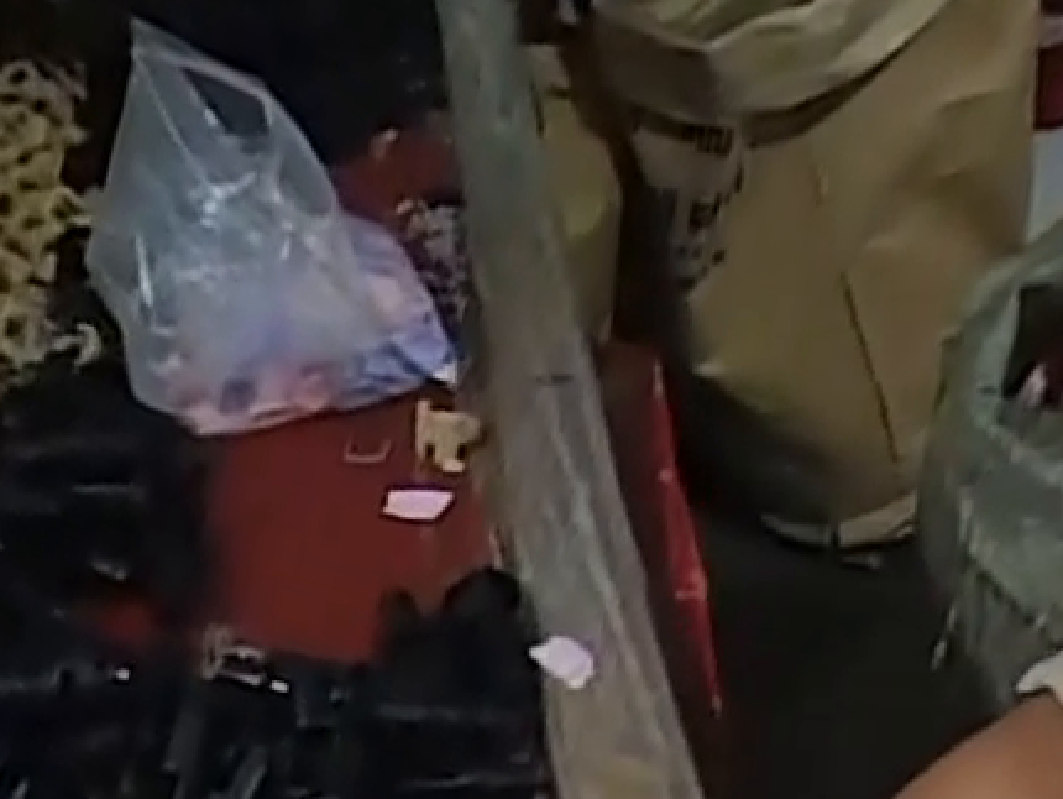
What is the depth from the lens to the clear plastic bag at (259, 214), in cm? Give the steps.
Opposite edges: (199, 52), (199, 435)
Physical size across the line of sight ≈ 15.4 cm
Apparent size = 435 - 52 = 383 px
Focal length ≈ 1690 px
Depth = focal length × physical size / apparent size = 1690 × 15.4 / 383 = 68.0 cm
